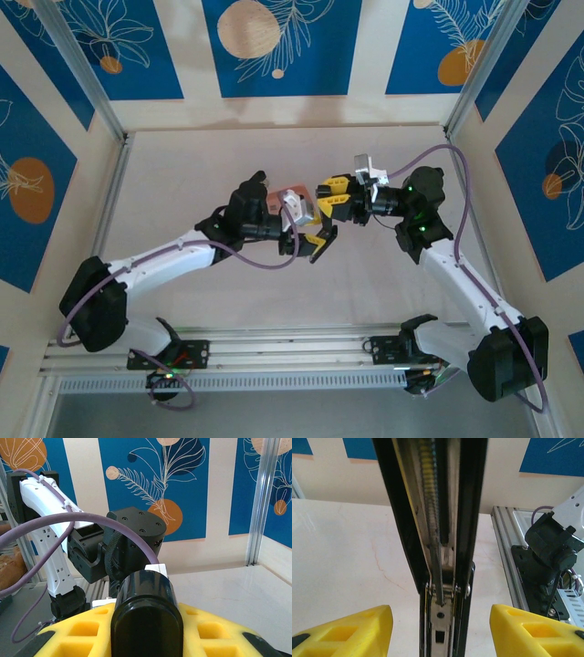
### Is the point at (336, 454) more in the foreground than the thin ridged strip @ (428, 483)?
no

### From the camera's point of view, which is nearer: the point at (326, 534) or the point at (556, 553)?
point at (556, 553)

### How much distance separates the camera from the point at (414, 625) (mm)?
317

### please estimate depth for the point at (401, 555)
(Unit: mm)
440

